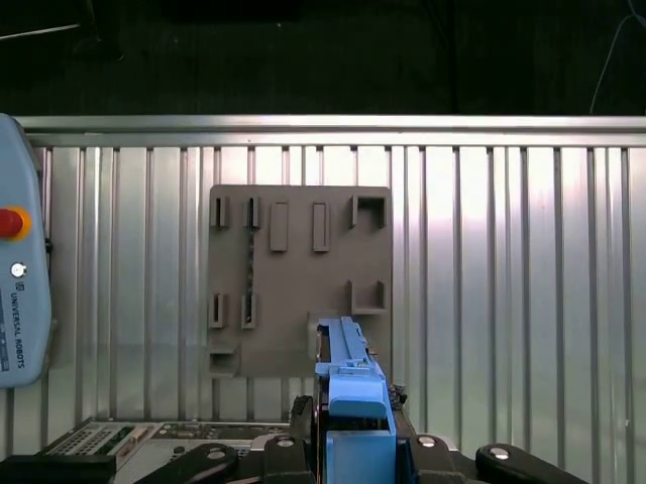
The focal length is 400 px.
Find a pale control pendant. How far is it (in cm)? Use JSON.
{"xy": [19, 293], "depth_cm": 41.8}
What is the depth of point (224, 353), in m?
0.427
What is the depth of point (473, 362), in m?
0.458
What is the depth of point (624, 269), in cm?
46.1
